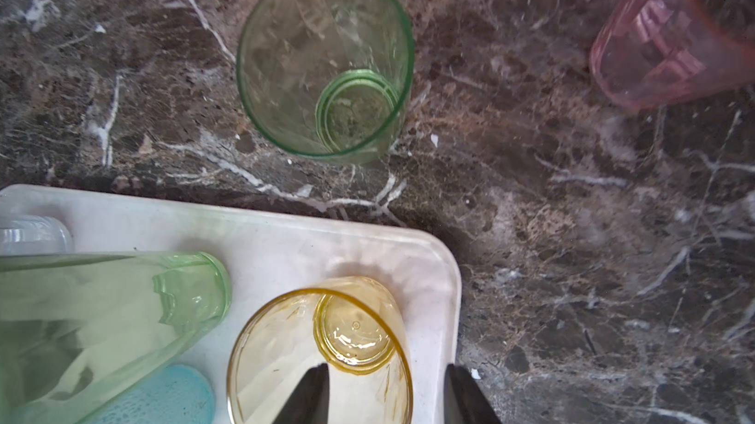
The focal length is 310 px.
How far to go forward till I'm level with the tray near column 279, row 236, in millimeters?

133

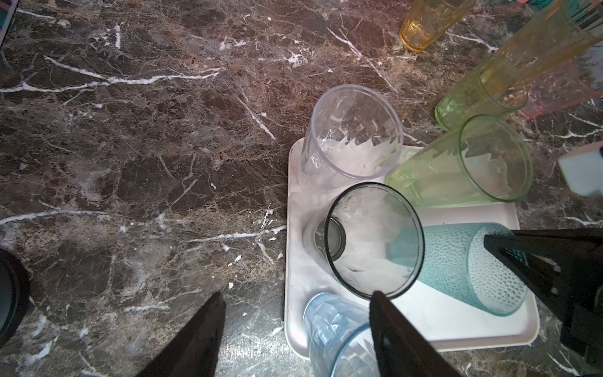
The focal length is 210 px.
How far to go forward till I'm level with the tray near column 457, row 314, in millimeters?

130

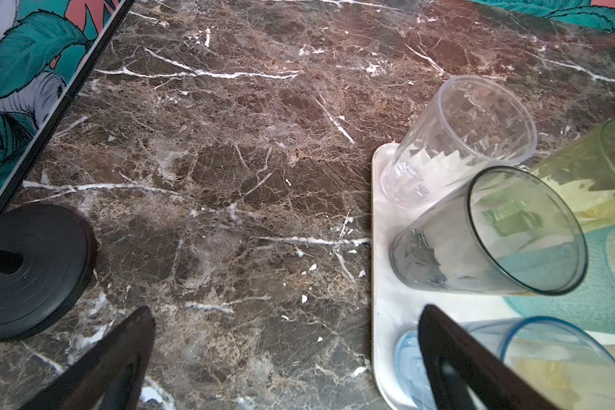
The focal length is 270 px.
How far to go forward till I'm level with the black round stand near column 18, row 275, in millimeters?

112

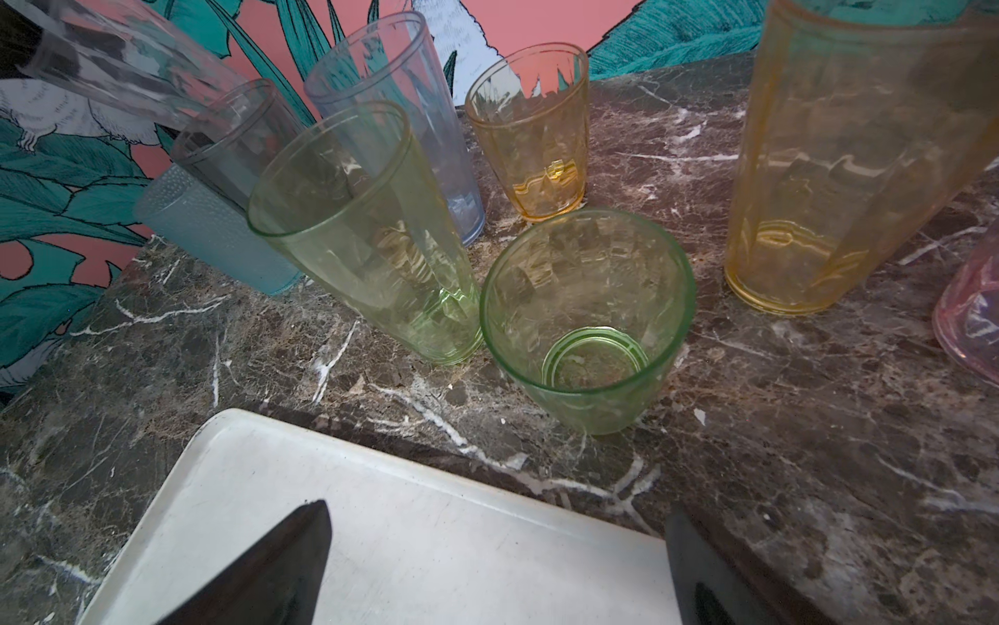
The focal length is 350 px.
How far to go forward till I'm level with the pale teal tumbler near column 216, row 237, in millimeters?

226

